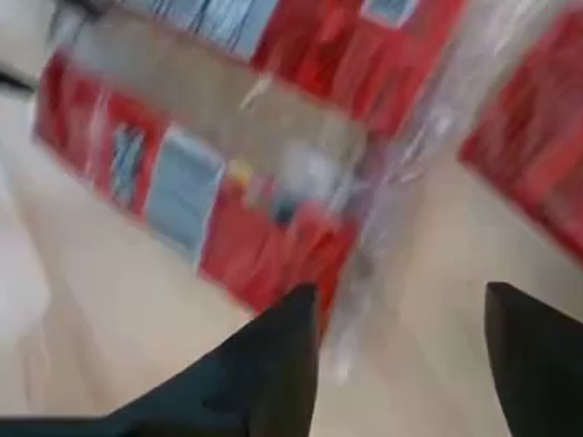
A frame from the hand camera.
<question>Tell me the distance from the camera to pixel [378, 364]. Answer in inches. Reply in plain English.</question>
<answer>5.6in or so.</answer>
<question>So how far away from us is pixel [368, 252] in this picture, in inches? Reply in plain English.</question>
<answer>Somewhere near 5.6in.</answer>
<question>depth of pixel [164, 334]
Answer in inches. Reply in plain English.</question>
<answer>Roughly 7.8in.</answer>
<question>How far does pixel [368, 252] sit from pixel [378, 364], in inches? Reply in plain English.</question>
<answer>Roughly 1.2in.</answer>
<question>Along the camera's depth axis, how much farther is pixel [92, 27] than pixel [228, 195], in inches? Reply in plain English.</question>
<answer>Pixel [92, 27] is 1.5in farther back.</answer>
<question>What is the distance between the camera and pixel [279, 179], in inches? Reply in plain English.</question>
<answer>Estimated at 5.9in.</answer>
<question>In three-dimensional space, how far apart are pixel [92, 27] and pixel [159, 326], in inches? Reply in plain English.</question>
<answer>About 4.3in apart.</answer>
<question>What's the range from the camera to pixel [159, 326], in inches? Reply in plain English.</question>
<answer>That's 7.9in.</answer>
